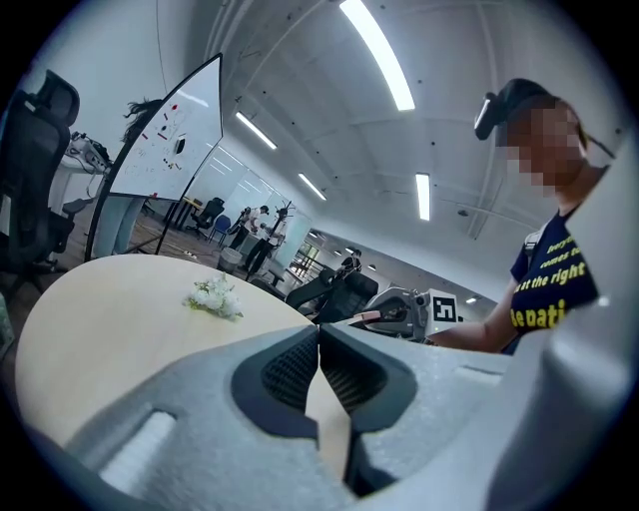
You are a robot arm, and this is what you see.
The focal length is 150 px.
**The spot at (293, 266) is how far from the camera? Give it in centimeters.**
~565.4 cm

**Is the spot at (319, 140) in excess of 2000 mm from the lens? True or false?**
true

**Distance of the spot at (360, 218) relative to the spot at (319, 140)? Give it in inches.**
~108.5 in

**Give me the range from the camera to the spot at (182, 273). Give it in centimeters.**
~47.4 cm

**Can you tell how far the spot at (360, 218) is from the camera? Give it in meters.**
~4.979 m

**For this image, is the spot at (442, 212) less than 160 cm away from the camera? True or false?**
false

